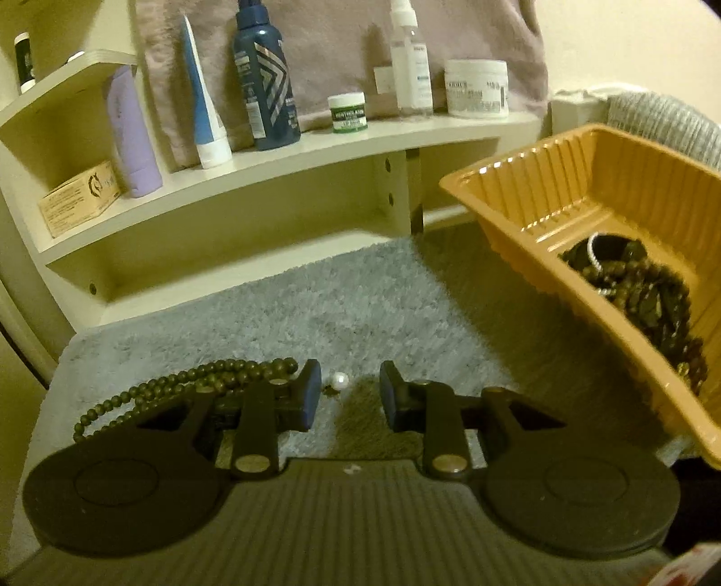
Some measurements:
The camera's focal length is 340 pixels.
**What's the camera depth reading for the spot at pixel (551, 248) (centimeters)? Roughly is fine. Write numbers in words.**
twenty-four centimetres

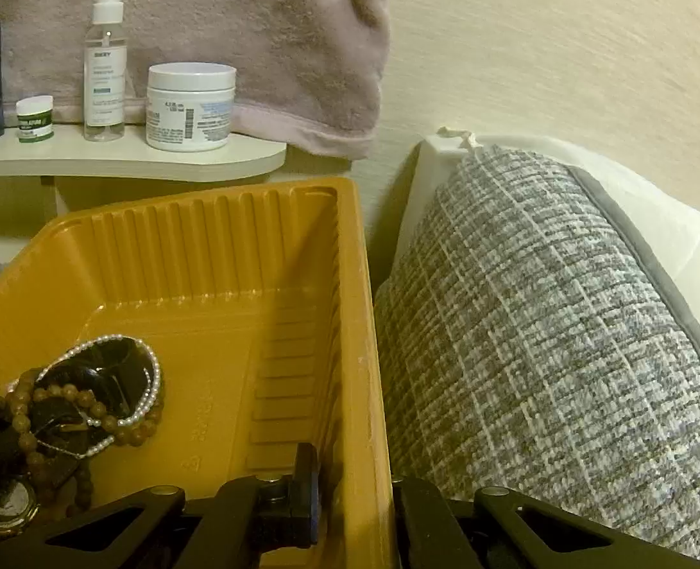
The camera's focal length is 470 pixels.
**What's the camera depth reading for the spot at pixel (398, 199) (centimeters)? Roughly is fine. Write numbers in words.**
forty-five centimetres

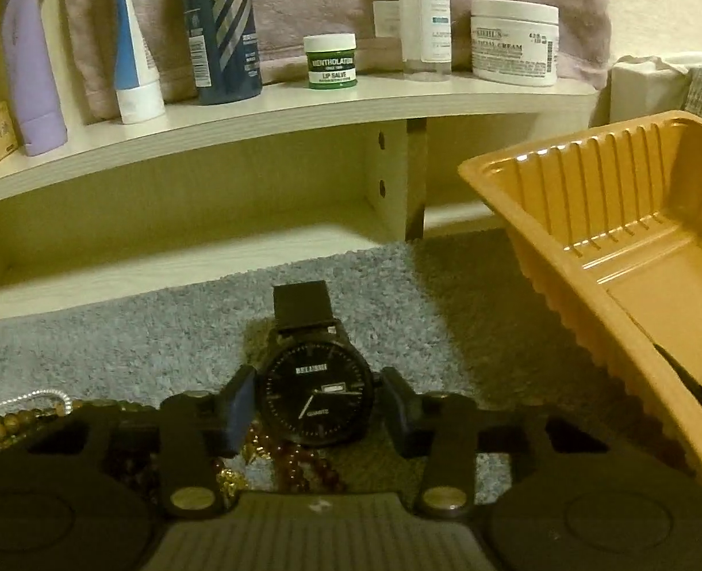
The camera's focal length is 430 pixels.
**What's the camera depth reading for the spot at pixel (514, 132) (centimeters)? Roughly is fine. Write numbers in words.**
thirty-three centimetres

